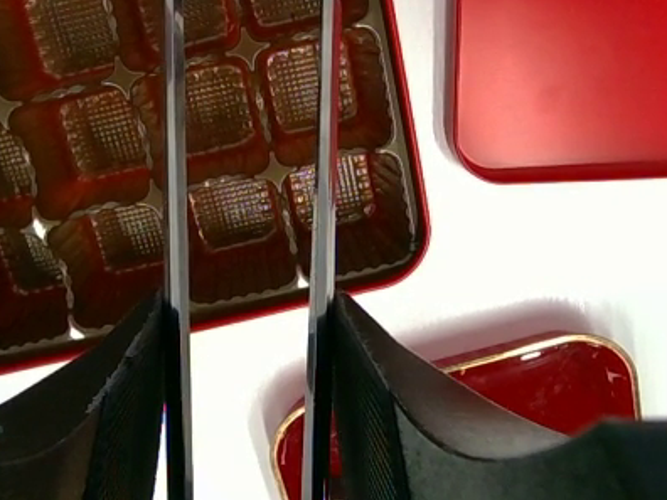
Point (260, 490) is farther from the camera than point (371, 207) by 4.9 cm.
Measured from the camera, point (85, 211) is 23.3 cm away.
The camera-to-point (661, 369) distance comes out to 33.4 cm.
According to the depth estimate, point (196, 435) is 31.4 cm from the camera.
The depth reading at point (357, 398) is 10.2 cm.
